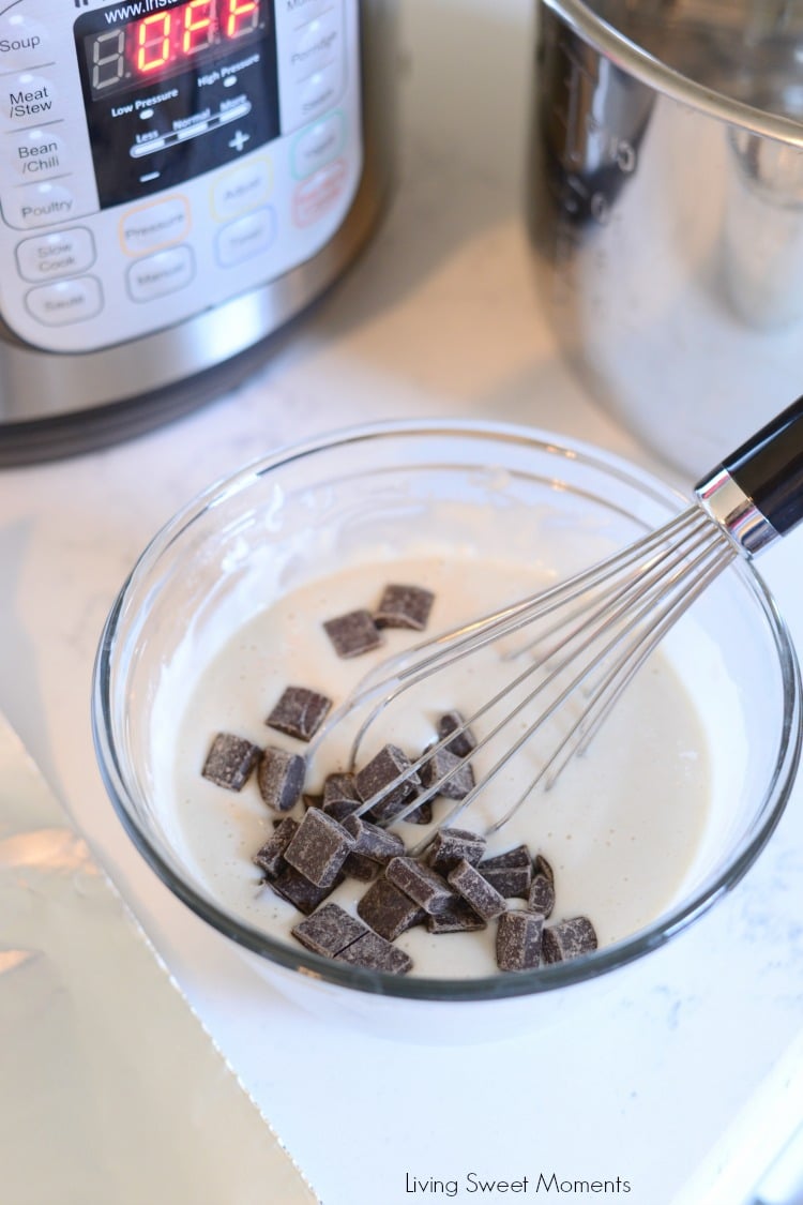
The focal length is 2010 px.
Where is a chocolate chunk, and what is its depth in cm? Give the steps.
Position in the image: (319, 847)
Edges: (318, 808), (319, 886)
Span in pixels = √((319 - 318)² + (886 - 808)²) = 78 px
True span ≈ 1.9 cm
Depth = focal length × true span / span in pixels = 2010 × 1.9 / 78 = 49.0 cm
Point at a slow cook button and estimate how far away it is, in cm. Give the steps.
Position in the image: (56, 254)
Edges: (17, 264), (94, 244)
Span in pixels = √((94 - 17)² + (264 - 244)²) = 80 px
True span ≈ 2.1 cm
Depth = focal length × true span / span in pixels = 2010 × 2.1 / 80 = 52.8 cm
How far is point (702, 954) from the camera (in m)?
0.510
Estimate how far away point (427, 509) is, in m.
0.597
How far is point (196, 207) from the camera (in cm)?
54.6
